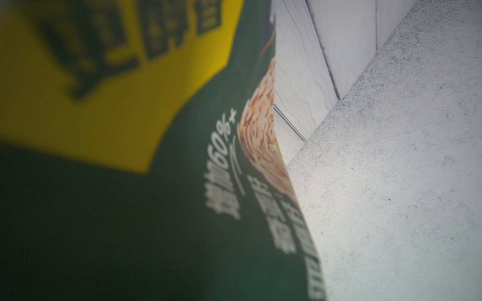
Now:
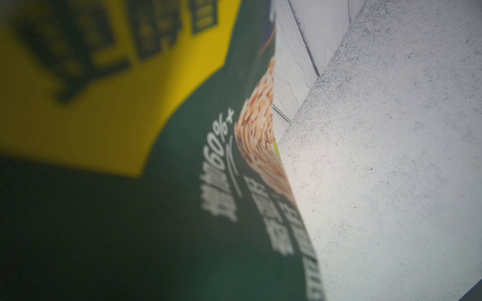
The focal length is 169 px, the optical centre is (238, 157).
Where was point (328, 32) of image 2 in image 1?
[352, 58]
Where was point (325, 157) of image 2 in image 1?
[340, 180]
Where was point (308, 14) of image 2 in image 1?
[332, 40]
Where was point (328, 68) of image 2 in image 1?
[350, 92]
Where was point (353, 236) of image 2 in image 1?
[364, 267]
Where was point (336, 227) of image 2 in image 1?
[345, 254]
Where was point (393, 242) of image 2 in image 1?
[410, 283]
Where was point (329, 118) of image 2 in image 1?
[347, 141]
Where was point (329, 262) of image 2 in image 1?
[335, 290]
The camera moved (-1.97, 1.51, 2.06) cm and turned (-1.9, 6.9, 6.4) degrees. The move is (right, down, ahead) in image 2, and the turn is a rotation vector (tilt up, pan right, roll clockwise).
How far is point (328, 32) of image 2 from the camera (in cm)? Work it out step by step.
Same point in image 1: (352, 58)
Lens distortion: small, but non-square pixels can throw off triangulation
Estimated depth ≈ 39.6 cm
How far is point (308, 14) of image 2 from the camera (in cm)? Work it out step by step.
Same point in image 1: (332, 40)
Lens distortion: small, but non-square pixels can throw off triangulation
Estimated depth ≈ 36.4 cm
